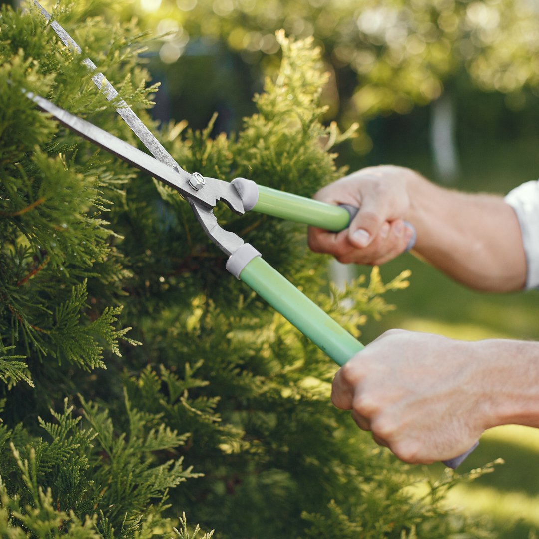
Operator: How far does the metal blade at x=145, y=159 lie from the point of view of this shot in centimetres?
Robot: 56.4
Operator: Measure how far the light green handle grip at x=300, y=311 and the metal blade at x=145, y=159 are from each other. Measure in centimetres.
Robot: 17.9
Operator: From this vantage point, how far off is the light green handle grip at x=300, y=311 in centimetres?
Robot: 58.8
